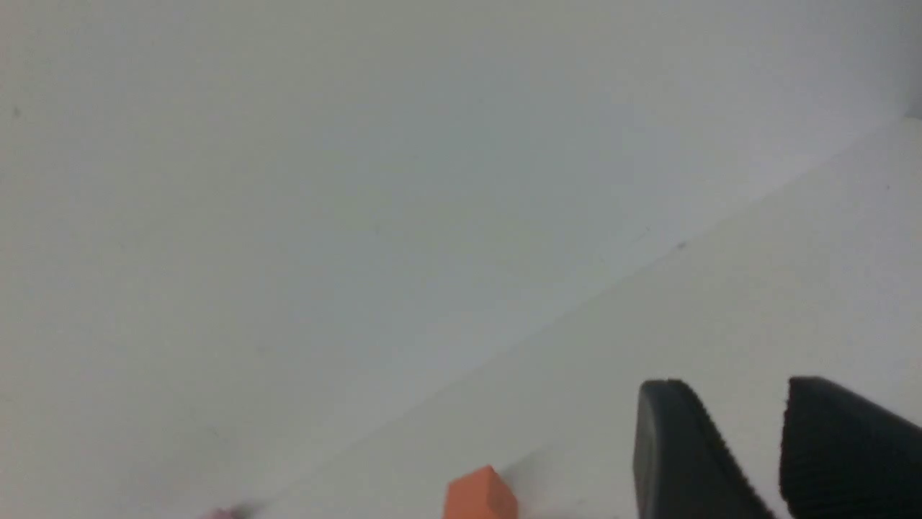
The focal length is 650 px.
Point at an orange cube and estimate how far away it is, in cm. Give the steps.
Location: (478, 497)
Edges: (446, 491), (512, 491)
Size in pixels = 512 − 446 = 66 px
Actual size ≈ 4.4 cm
Depth = focal length × actual size ÷ size in pixels = 650 × 4.4 ÷ 66 = 43.3 cm
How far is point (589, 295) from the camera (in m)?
0.597
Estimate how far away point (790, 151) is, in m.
0.551
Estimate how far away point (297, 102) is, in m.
0.503
